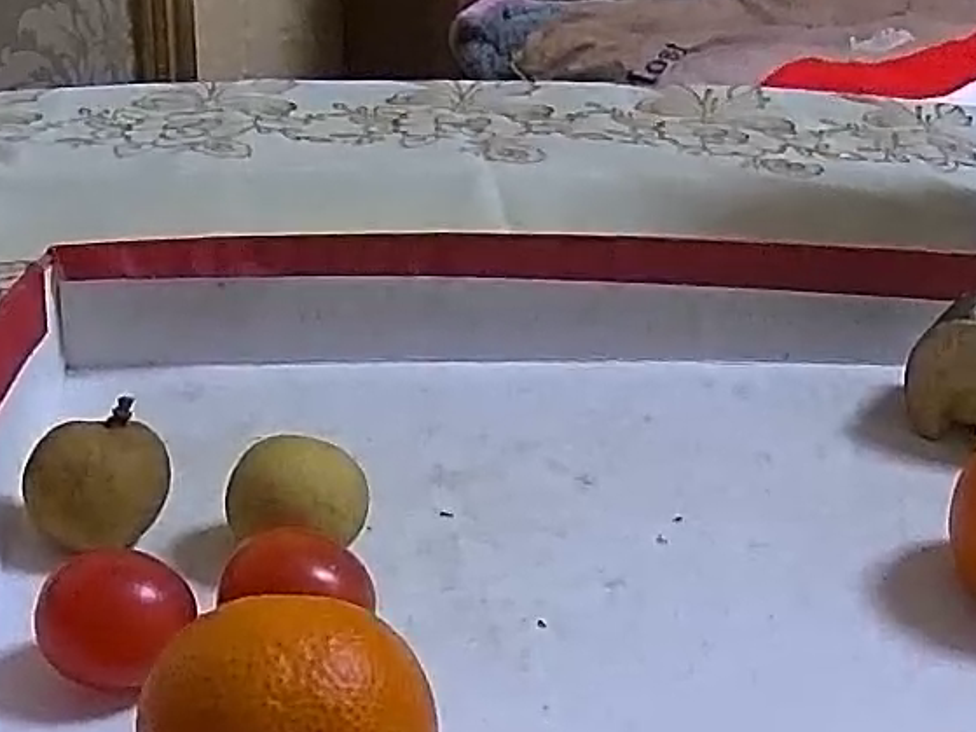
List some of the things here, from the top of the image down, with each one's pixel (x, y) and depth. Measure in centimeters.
small green fruit: [313, 484]; 25.1 cm
small brown-green fruit: [88, 484]; 25.5 cm
red cherry tomato: [285, 559]; 22.1 cm
red cherry tomato: [102, 619]; 22.4 cm

